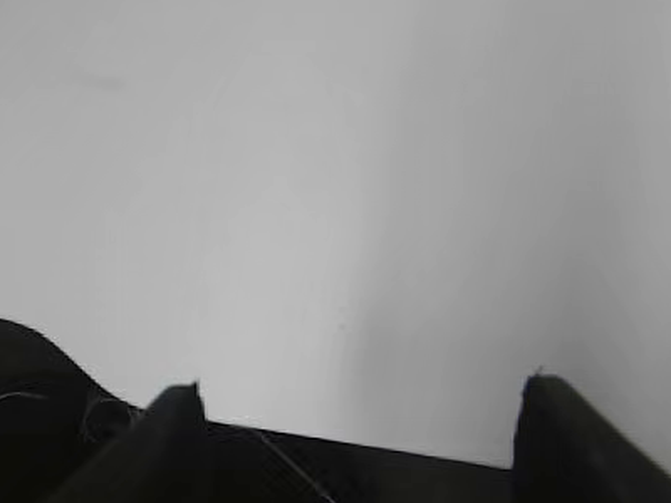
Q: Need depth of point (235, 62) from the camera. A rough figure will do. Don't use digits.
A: thirty centimetres
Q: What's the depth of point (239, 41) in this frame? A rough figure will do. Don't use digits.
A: thirty centimetres
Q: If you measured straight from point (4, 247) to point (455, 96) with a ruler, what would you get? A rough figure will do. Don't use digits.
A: seventeen centimetres
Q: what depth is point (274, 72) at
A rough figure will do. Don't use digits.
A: thirty centimetres
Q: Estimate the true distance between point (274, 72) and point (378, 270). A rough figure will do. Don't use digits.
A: eight centimetres
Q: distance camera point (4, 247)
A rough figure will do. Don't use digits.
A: thirty centimetres
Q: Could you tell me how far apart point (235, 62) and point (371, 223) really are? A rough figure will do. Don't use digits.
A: eight centimetres
